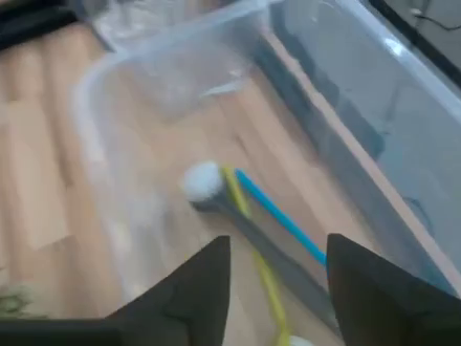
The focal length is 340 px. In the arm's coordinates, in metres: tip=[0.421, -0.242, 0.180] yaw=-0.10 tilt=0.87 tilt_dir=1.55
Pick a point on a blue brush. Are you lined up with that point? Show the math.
Blue brush: at (283, 219)
Spot straight below the gripper: (283, 324)
Error right in the image ~ 0.004 m
Error up in the image ~ 0.089 m
Image right, in the arm's axes = (cos(yaw), sin(yaw)) = (cos(-0.10), sin(-0.10)) = (0.995, -0.100)
Image up, in the arm's axes = (-sin(yaw), cos(yaw)) = (0.100, 0.995)
Move = error right * image right + error up * image up = 0.004 * (0.995, -0.100) + 0.089 * (0.100, 0.995) = (0.013, 0.088) m
Target = tip + move = (0.421, -0.242) + (0.013, 0.088) = (0.434, -0.154) m
Distance to move = sqrt(0.013**2 + 0.088**2) = 0.089 m
Lined up (within 0.02 m)? 0.089 >= 0.02, so no
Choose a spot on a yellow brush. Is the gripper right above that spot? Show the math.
Yellow brush: at (271, 299)
Spot straight below the gripper: (283, 324)
Error right in the image ~ -0.008 m
Error up in the image ~ 0.020 m
Image right, in the arm's axes = (cos(yaw), sin(yaw)) = (cos(-0.10), sin(-0.10)) = (0.995, -0.100)
Image up, in the arm's axes = (-sin(yaw), cos(yaw)) = (0.100, 0.995)
Move = error right * image right + error up * image up = -0.008 * (0.995, -0.100) + 0.020 * (0.100, 0.995) = (-0.006, 0.021) m
Target = tip + move = (0.421, -0.242) + (-0.006, 0.021) = (0.415, -0.221) m
Distance to move = sqrt((-0.006)**2 + 0.021**2) = 0.022 m
Lined up (within 0.02 m)? 0.022 >= 0.02, so no
